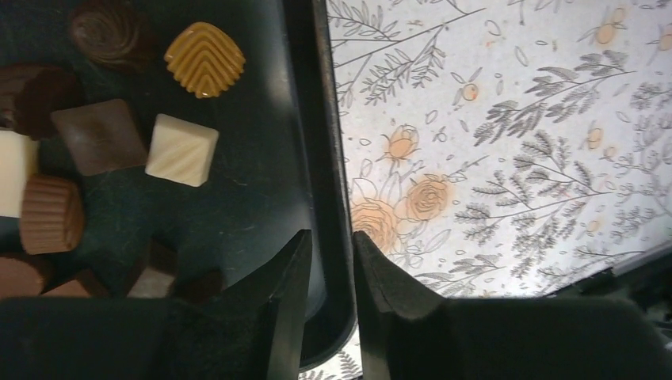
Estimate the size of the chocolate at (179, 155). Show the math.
Real span ≈ 2.7 cm
Endpoints: (173, 181), (189, 122)
Apparent span = √((189 - 173)² + (181 - 122)²) = 61 px
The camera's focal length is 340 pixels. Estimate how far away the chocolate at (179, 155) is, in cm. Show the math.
Depth = focal length × real span / apparent span = 340 × 2.7 / 61 = 15.0 cm
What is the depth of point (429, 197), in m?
0.203
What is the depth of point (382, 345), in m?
0.065
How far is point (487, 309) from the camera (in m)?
0.033
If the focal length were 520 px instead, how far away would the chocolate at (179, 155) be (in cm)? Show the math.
Depth = focal length × real span / apparent span = 520 × 2.7 / 61 = 23.0 cm
